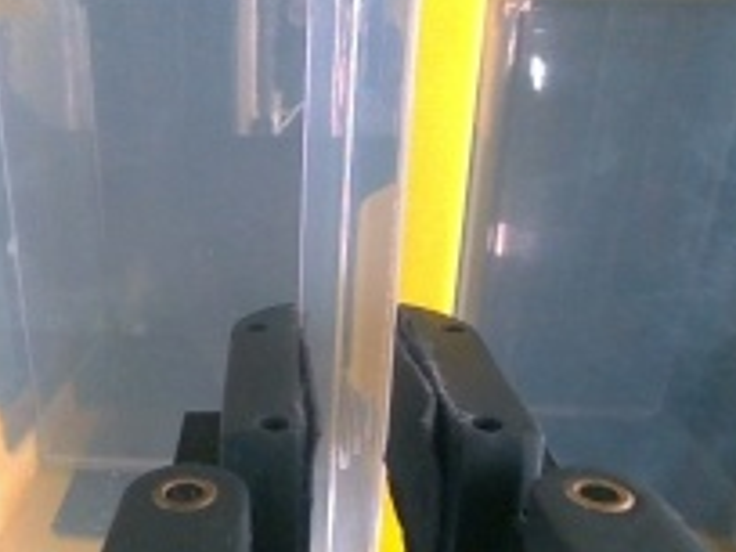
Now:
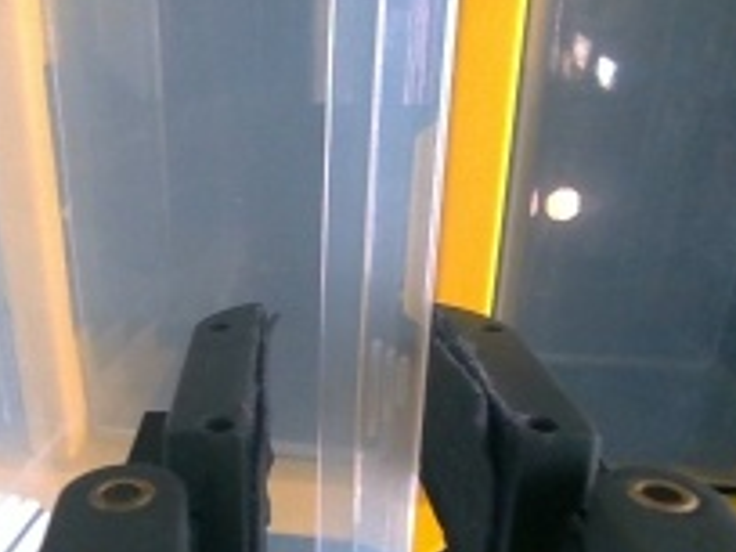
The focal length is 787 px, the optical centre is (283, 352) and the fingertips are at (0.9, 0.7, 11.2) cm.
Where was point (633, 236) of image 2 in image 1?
[591, 294]
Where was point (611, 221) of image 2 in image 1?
[569, 278]
